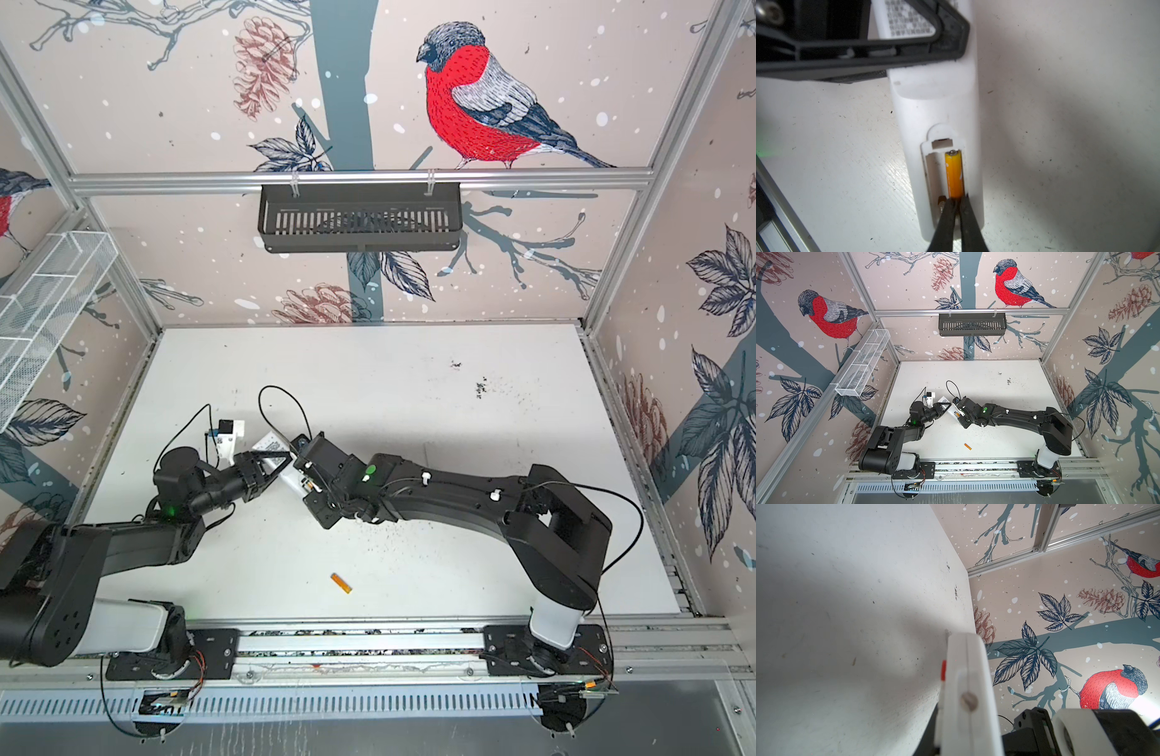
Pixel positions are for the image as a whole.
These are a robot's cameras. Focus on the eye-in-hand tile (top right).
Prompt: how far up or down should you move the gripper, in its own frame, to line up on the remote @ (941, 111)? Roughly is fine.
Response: 6 cm up.

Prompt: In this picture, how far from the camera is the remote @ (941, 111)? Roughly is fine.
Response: About 7 cm.

